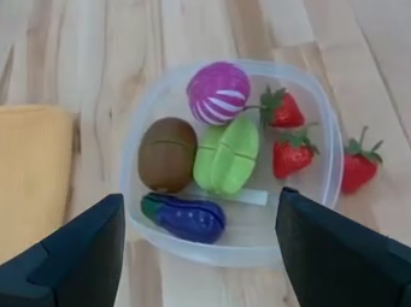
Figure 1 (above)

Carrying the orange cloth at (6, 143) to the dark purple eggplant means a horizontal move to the right in the frame.
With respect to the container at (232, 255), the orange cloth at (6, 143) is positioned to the left in the frame.
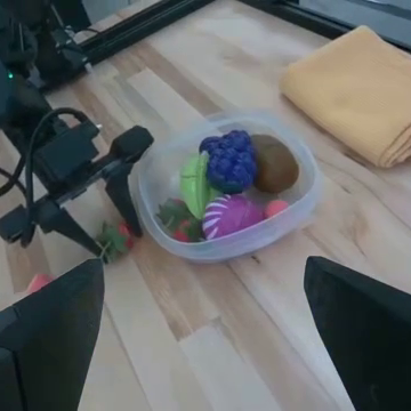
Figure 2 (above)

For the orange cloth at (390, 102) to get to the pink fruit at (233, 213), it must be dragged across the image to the left.
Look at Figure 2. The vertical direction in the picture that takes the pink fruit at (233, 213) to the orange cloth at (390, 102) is up.
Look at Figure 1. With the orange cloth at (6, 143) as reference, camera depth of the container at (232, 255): closer.
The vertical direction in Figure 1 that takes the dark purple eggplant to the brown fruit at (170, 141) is up.
